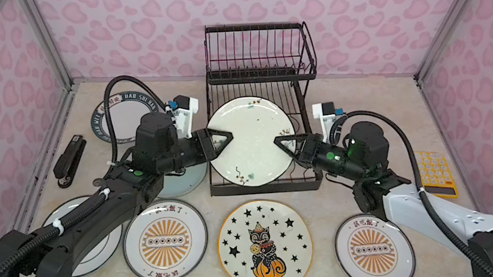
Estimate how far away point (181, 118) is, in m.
0.769
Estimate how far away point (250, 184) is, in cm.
77.7
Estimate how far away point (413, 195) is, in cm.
60.5
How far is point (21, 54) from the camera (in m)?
1.027
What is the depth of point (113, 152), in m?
0.709
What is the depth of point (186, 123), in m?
0.767
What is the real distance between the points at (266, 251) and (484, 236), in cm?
49.3
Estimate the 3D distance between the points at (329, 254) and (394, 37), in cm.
68.9
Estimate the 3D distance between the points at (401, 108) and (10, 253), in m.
1.088
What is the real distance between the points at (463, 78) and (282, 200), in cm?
64.2
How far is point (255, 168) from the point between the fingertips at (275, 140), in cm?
7.7
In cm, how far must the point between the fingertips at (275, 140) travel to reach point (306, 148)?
7.9
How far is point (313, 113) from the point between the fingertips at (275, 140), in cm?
10.1
